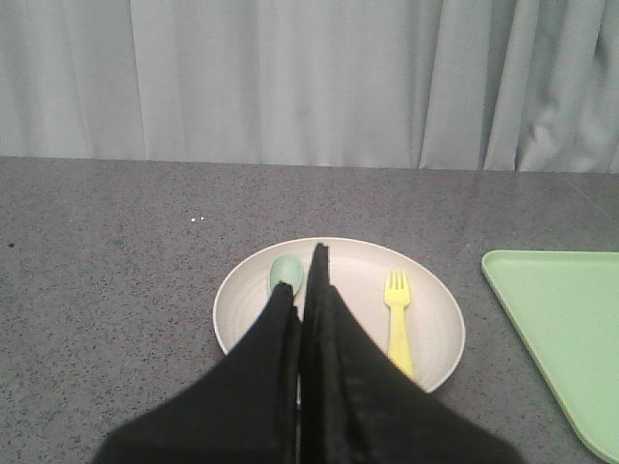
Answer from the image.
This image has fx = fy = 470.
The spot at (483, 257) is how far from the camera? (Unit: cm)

56 centimetres

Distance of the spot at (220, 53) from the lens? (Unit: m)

0.69 metres

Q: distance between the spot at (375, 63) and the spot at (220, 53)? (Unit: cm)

23 centimetres

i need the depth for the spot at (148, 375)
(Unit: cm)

39 centimetres

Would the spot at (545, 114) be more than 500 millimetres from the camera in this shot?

yes

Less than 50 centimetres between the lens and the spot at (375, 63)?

no

